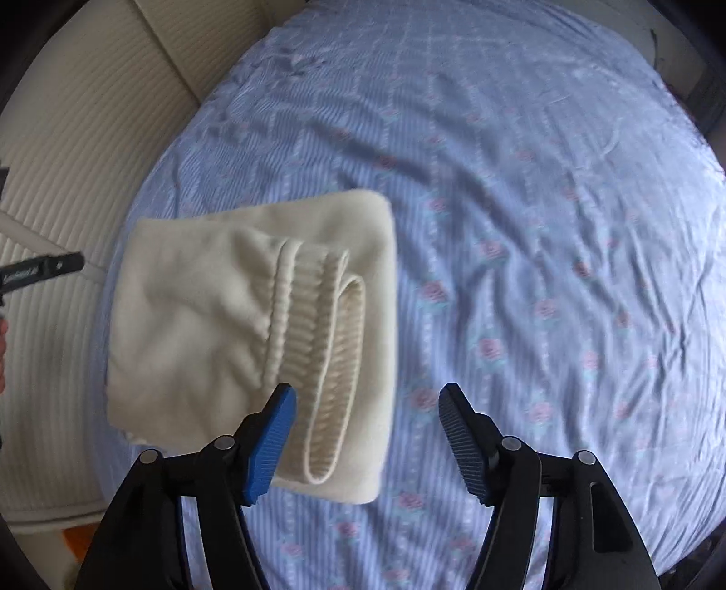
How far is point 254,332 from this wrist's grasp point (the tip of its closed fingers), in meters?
0.080

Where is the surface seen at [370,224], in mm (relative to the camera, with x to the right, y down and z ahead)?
(3, -65, 201)

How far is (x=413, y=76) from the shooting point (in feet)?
0.930

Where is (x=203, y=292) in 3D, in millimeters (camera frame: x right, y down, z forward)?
(-121, -14, 182)

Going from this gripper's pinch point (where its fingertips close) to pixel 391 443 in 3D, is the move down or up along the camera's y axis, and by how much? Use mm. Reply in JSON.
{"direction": "down", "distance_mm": 61}

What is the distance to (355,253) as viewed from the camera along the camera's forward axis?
0.193 meters

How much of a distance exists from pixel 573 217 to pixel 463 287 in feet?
0.478

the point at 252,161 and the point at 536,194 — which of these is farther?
the point at 252,161

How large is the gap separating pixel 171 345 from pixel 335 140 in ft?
0.843

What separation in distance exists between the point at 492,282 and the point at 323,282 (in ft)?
0.445

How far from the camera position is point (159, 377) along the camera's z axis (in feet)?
0.576

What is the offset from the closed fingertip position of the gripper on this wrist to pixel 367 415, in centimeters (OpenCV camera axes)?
(0.0, 2.8, 3.4)

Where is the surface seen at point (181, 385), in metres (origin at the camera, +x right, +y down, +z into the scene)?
(-0.134, 0.054, 0.166)

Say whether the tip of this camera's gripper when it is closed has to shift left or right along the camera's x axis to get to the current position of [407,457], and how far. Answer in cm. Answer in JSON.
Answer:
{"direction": "right", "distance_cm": 2.9}

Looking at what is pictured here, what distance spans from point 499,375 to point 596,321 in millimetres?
109

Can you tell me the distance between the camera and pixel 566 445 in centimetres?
16.6

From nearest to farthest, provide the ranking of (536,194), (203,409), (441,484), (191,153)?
1. (203,409)
2. (441,484)
3. (536,194)
4. (191,153)

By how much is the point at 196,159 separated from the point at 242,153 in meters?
0.089

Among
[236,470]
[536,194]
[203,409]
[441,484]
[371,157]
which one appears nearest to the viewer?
[236,470]

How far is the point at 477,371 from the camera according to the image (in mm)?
193

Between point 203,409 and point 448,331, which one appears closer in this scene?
point 203,409

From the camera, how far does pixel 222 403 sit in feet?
0.496

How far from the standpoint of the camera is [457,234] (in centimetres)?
22.0

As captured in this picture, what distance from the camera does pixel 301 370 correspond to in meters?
0.144

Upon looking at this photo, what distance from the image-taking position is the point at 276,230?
0.649 ft

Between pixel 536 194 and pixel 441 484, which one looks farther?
pixel 536 194

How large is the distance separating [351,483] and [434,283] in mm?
156
